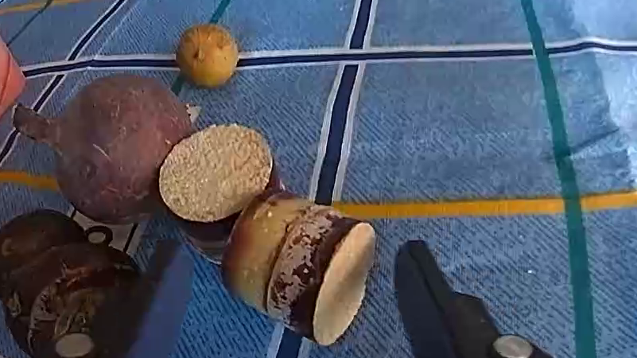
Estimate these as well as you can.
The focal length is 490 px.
<question>Given that the cut stub won't move, must the small yellow fruit at (208, 53) go left or right to reach it?</question>
<answer>Right.</answer>
<question>Is the small yellow fruit at (208, 53) less than 60 mm in width?</question>
<answer>Yes.</answer>
<question>Answer farther or closer: relative to the camera, which way must the small yellow fruit at (208, 53) move to reach the cut stub?</question>
<answer>Closer.</answer>
<question>Considering only the vertical axis of the image, is the cut stub down or up from the small yellow fruit at (208, 53)?</question>
<answer>Down.</answer>
